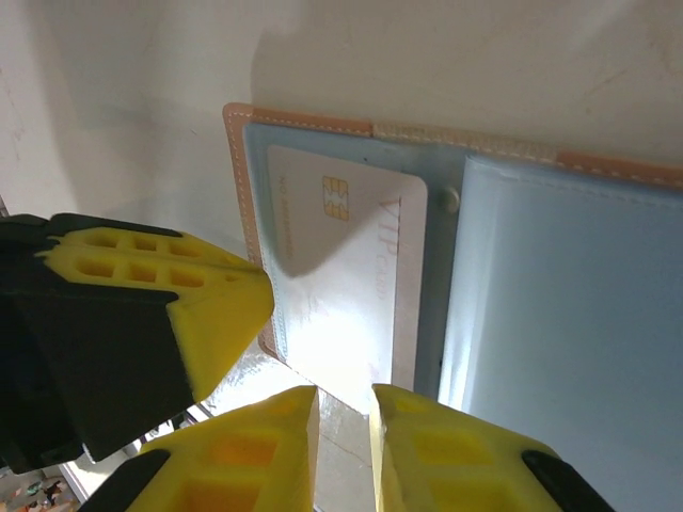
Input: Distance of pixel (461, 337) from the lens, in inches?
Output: Approximately 4.0 inches
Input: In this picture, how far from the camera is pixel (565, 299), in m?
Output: Approximately 0.081 meters
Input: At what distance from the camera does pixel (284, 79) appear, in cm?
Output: Approximately 12.0 centimeters
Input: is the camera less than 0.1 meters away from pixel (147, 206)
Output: No
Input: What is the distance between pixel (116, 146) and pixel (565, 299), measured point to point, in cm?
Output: Approximately 22.1 centimeters
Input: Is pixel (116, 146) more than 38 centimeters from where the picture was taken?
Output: No
